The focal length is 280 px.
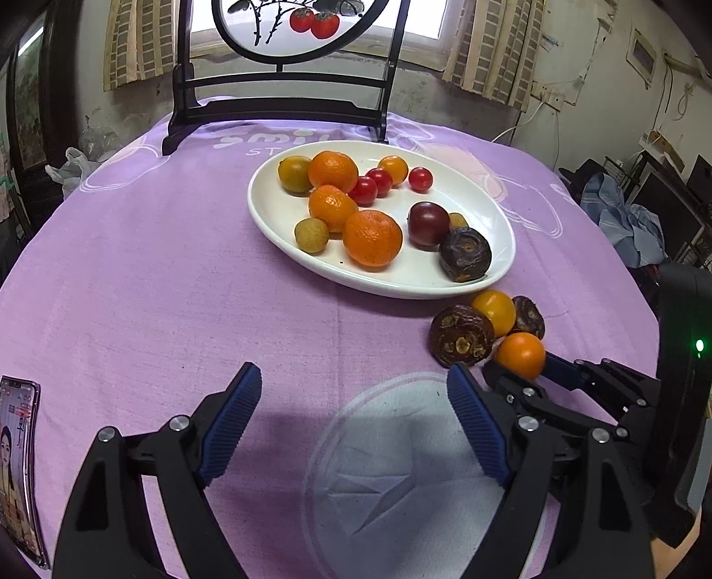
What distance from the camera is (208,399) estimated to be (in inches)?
3.32

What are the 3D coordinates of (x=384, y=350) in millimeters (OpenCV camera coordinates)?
(19, 39, 177)

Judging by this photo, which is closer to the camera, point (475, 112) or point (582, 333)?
point (582, 333)

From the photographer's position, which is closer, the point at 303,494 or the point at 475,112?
the point at 303,494

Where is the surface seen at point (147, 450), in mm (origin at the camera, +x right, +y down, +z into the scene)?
(-66, 50, 59)

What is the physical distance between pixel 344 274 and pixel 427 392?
8.9 centimetres

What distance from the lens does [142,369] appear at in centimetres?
13.6

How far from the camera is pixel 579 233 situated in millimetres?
342

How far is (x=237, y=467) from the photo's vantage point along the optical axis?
11.7 centimetres

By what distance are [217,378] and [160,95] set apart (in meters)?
1.246

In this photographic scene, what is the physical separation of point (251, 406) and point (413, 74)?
3.658 feet

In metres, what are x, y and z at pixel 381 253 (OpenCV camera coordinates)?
(0.018, -0.026, 0.196)

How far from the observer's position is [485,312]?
178mm

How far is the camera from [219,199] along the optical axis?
10.06 inches

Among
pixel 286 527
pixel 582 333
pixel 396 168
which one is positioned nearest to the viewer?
pixel 286 527

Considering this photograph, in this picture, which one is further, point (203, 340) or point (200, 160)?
point (200, 160)

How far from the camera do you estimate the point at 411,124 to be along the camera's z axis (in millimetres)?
480

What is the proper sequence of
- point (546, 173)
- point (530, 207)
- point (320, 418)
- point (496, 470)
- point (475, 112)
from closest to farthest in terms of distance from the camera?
1. point (496, 470)
2. point (320, 418)
3. point (530, 207)
4. point (546, 173)
5. point (475, 112)

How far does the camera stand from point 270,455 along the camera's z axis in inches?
4.93

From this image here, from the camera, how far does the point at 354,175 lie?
23.7 cm

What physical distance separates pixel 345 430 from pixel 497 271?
0.511ft

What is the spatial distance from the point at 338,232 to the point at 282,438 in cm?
15.2

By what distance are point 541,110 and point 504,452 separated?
1.340 meters
